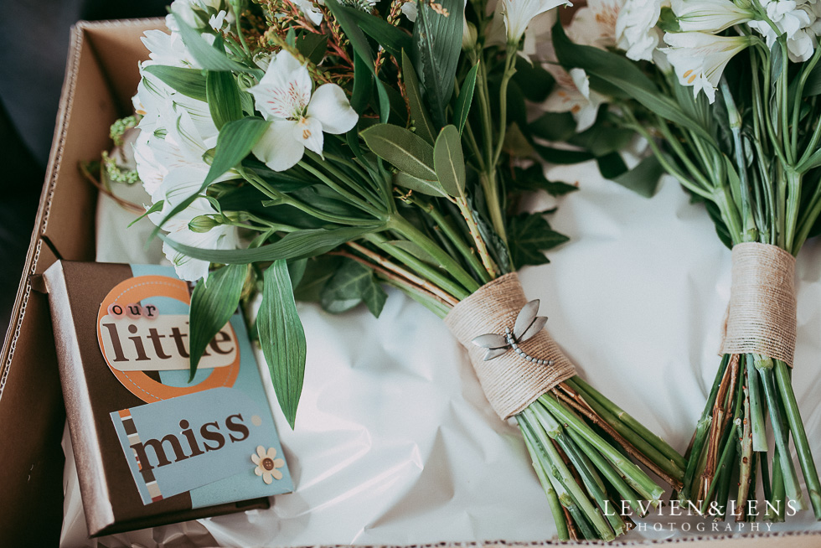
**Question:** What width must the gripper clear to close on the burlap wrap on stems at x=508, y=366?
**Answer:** I'd say 4.8 centimeters.

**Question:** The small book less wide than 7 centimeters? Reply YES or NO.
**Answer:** NO

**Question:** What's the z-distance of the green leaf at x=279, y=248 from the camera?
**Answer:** Approximately 37.0 centimeters.

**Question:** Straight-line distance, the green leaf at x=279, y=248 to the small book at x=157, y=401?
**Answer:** roughly 13.1 centimeters

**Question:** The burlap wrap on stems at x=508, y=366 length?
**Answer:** 7.5 centimeters end to end.

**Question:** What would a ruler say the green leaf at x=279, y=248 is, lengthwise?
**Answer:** That's around 11.6 centimeters.

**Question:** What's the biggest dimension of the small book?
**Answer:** 17.8 centimeters.

